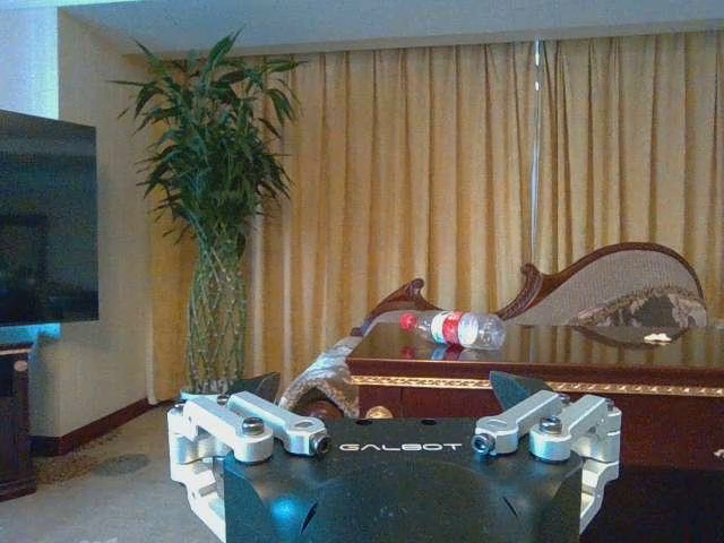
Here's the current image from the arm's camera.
Tip to tip, the bottle measures about 0.20 m.
The bottle has a width of 0.06 m.
